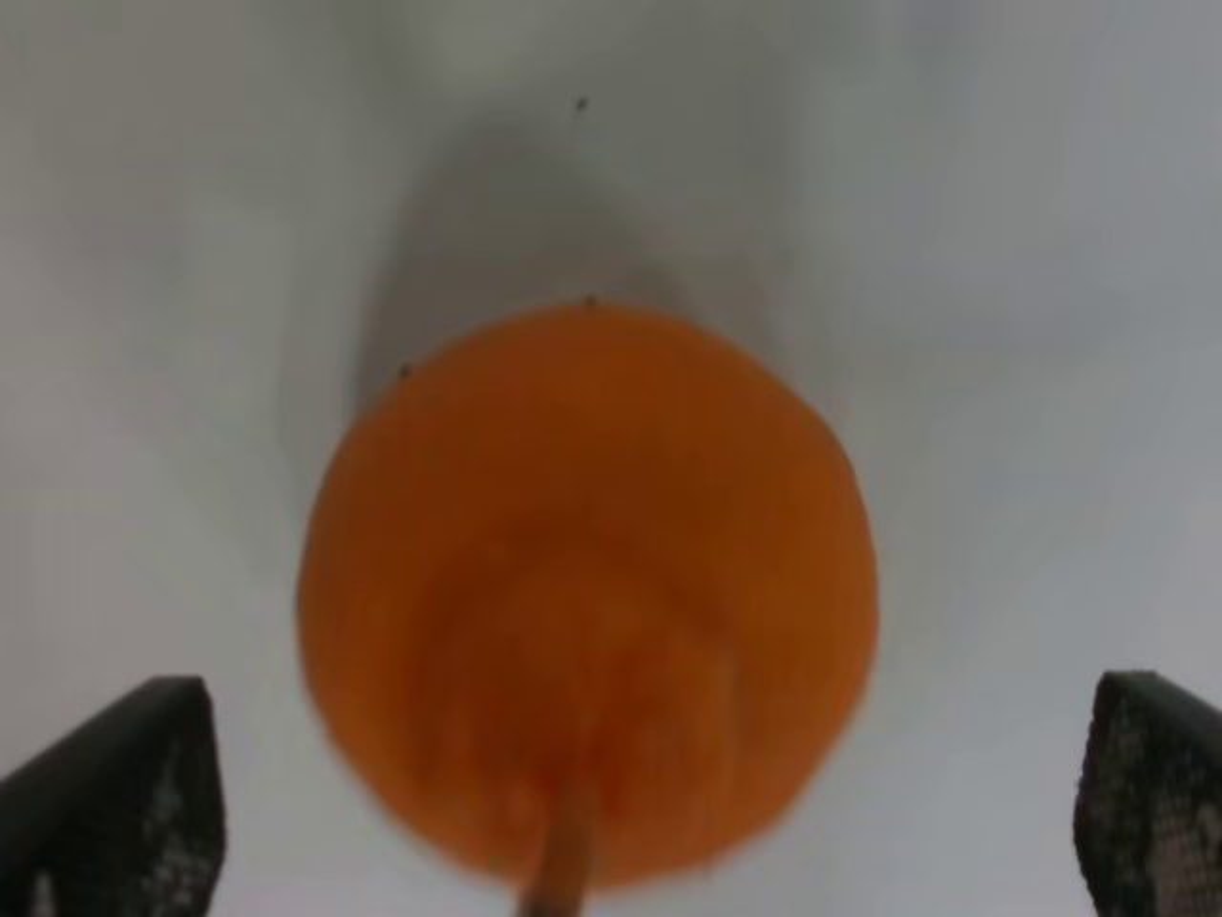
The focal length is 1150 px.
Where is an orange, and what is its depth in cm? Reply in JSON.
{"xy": [587, 597], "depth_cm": 14.0}
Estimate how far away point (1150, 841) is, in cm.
10.8
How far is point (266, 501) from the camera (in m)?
0.211
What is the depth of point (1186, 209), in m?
0.198
